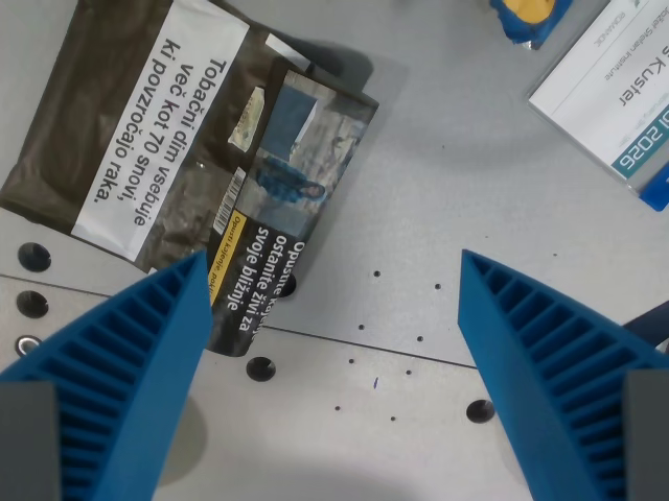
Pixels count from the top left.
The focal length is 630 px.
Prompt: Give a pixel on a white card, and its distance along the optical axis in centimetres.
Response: (617, 84), 31.4 centimeters

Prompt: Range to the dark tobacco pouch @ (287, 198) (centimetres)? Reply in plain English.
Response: That's 30.4 centimeters.

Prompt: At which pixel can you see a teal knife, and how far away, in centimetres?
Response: I don't see the teal knife anywhere in the frame.

